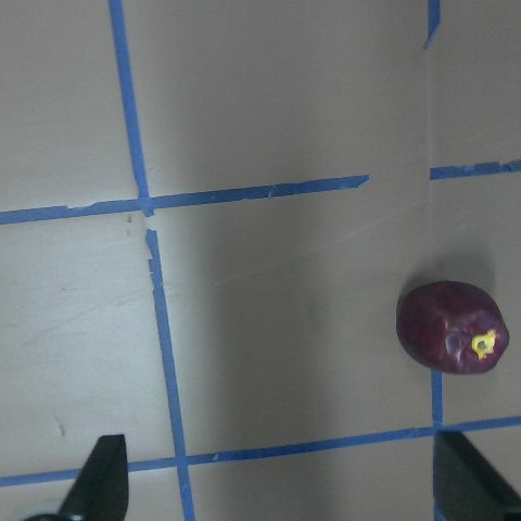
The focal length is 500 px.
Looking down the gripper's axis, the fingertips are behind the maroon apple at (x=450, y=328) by 0.219 meters.
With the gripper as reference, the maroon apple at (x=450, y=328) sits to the right.
